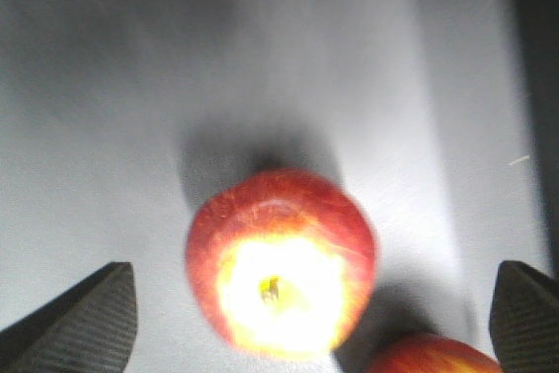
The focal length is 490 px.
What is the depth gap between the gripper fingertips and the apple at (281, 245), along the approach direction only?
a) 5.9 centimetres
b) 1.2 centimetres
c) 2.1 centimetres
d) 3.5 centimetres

d)

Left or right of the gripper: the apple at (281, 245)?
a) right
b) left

b)

